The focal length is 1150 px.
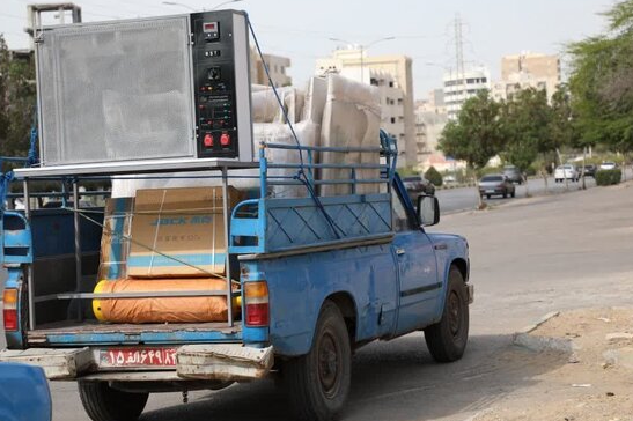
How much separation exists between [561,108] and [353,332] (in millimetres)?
73535

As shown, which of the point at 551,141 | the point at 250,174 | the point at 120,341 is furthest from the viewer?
the point at 551,141

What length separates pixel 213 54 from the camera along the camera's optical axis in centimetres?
748

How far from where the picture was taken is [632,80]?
65.5m

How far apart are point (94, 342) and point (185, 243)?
94cm

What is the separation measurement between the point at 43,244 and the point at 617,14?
221 ft

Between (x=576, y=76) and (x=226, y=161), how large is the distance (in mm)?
73203

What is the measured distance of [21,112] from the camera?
44.0m

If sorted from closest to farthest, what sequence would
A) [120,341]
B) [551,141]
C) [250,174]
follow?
[120,341] → [250,174] → [551,141]

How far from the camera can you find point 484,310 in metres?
14.1

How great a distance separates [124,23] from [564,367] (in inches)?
182

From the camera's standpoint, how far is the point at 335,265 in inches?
323

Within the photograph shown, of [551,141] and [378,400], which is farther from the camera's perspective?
[551,141]

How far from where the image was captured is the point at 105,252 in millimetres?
8329

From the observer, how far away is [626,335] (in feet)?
33.2

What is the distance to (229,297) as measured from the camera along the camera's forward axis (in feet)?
24.8

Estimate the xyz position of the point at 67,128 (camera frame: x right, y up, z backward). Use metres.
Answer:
(-1.74, 0.57, -7.99)

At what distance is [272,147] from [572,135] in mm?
72828

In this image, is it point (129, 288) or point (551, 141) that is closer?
point (129, 288)

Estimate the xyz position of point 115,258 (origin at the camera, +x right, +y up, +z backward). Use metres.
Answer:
(-1.46, -0.35, -8.30)

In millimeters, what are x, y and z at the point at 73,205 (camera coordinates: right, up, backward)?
(-1958, 42, -9223)

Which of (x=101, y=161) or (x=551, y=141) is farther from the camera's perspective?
(x=551, y=141)

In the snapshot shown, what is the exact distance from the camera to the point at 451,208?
2013 inches
